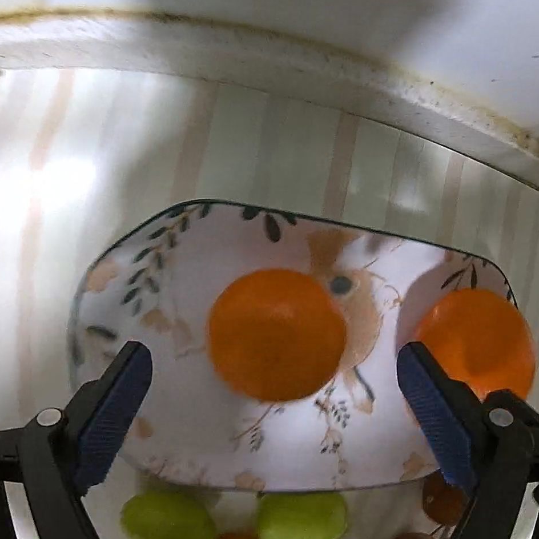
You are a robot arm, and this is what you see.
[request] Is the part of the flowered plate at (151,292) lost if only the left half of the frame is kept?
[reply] no
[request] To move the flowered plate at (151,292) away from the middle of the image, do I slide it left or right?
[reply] left
